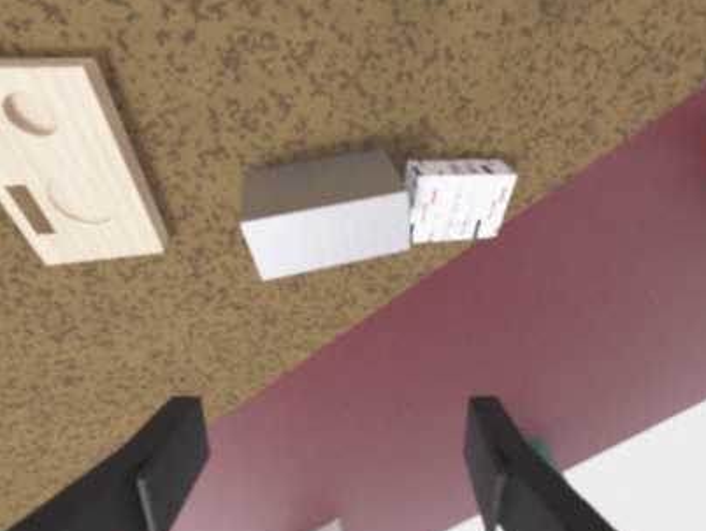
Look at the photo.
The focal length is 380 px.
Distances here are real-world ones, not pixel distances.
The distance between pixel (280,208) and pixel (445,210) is 16.2 centimeters.
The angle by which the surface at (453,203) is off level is 0°.
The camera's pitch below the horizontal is 50°.
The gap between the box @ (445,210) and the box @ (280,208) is 1.7 centimeters.
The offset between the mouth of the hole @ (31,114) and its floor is 0.9 centimeters.
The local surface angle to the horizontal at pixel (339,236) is 0°.
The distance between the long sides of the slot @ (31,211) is 1.3 centimeters.
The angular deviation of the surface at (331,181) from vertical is 0°.
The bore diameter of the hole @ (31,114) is 2.8 centimeters.
